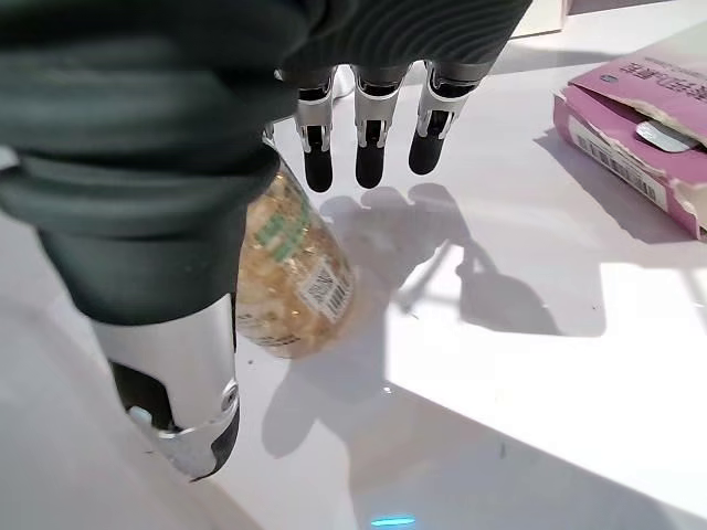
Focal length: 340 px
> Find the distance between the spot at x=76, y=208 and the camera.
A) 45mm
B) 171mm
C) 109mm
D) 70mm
A) 45mm
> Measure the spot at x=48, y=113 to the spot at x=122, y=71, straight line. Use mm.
10mm
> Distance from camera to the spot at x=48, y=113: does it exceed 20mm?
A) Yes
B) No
A) Yes
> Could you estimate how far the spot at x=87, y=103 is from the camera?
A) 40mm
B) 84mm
A) 40mm
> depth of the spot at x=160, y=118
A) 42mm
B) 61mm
A) 42mm
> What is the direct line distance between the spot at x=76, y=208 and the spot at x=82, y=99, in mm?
14mm
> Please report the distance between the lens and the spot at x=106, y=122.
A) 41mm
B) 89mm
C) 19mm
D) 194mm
A) 41mm
